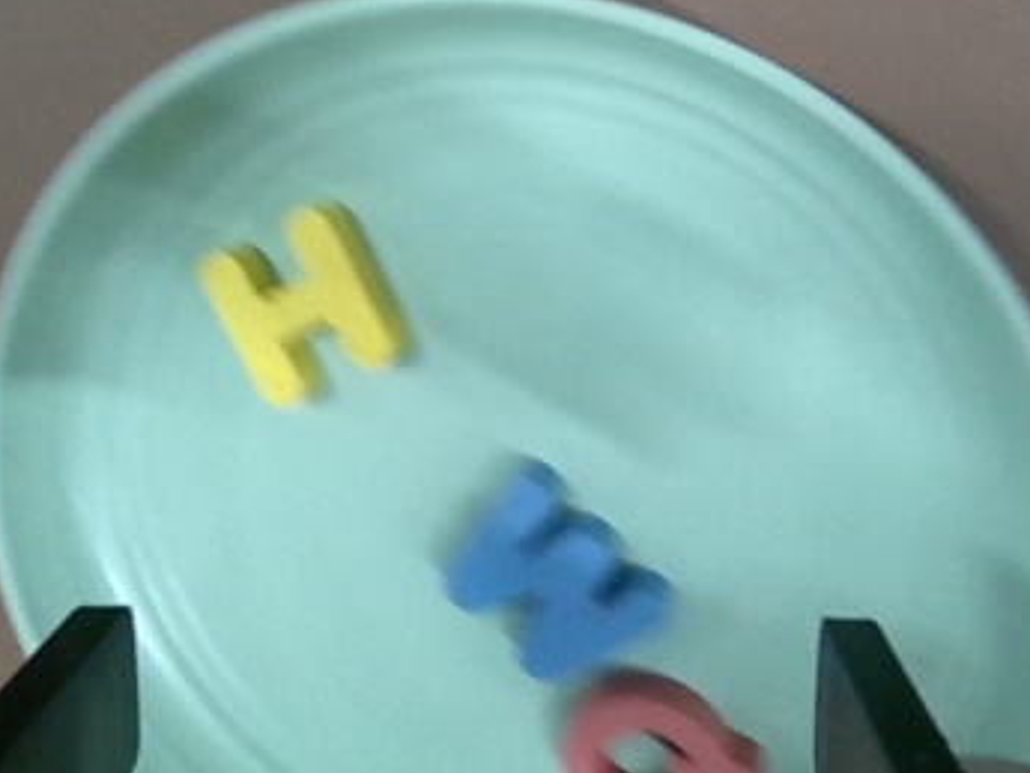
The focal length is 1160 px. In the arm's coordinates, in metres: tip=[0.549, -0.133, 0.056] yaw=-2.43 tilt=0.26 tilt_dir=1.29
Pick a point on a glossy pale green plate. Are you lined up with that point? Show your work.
Glossy pale green plate: at (903, 317)
Spot straight below the gripper: (554, 518)
Offset right in the image ≈ 0.059 m
Offset up in the image ≈ 0.040 m
Image right, in the arm's axes = (cos(yaw), sin(yaw)) = (cos(-2.43), sin(-2.43)) = (-0.757, -0.653)
Image up, in the arm's axes = (-sin(yaw), cos(yaw)) = (0.653, -0.757)
Move = offset right * image right + offset up * image up = 0.059 * (-0.757, -0.653) + 0.040 * (0.653, -0.757) = (-0.019, -0.069) m
New position = tip + move = (0.549, -0.133) + (-0.019, -0.069) = (0.530, -0.202) m
Length of the move = sqrt((-0.019)^2 + (-0.069)^2) = 0.072 m
Lined up (within 0.02 m)? 0.072 >= 0.02, so no
